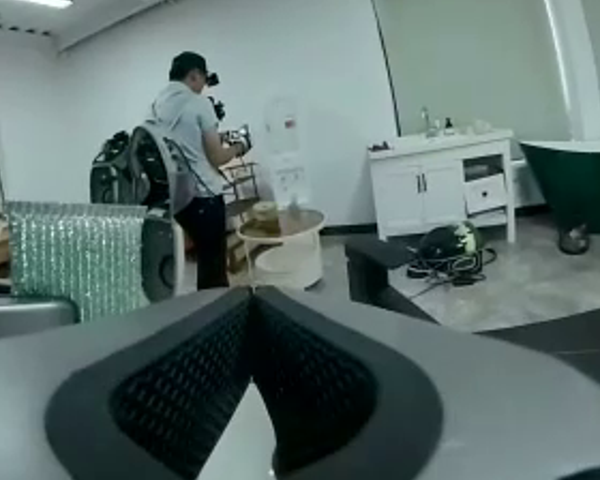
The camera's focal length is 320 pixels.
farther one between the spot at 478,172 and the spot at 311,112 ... the spot at 311,112
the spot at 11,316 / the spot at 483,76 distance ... 296 cm
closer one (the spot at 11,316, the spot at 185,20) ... the spot at 11,316
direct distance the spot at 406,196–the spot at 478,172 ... 54 cm
